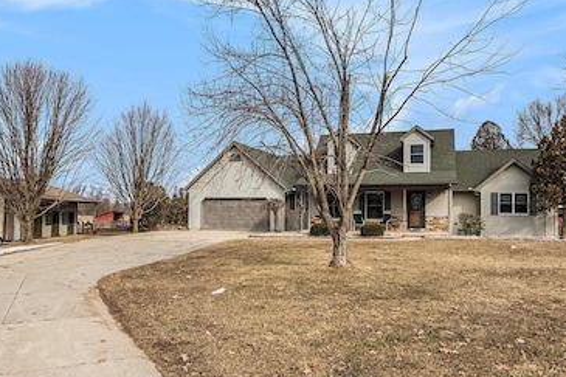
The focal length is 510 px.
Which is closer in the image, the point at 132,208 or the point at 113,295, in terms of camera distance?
the point at 113,295

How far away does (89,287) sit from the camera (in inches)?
417

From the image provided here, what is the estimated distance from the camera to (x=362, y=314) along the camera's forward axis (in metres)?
7.03

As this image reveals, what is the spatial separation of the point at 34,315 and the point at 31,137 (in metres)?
20.5

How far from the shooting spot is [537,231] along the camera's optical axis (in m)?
26.1

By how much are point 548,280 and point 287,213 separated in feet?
67.5

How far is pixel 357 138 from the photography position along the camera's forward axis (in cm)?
1378

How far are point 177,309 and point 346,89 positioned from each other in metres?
6.24

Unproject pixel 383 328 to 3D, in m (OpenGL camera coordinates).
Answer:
(1.24, -1.72, -6.24)

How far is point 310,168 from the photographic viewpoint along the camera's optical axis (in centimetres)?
1249

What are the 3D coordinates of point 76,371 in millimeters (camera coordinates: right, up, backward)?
(-2086, -1856, -5143)

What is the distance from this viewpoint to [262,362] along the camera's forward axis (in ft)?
17.2

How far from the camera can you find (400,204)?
27.6 metres

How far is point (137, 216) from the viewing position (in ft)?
112

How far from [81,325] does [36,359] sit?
1694mm

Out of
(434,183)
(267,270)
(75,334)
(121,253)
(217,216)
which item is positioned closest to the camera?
(75,334)

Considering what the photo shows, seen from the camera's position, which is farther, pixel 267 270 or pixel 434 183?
pixel 434 183

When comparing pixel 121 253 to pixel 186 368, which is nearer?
pixel 186 368

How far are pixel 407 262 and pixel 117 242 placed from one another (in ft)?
45.9

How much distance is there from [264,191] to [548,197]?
1473 cm

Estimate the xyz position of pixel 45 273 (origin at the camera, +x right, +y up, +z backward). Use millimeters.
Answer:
(-5922, -2142, -12762)

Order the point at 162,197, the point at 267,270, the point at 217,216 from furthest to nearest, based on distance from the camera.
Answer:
the point at 162,197, the point at 217,216, the point at 267,270

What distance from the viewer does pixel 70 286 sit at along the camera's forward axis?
10.8 metres
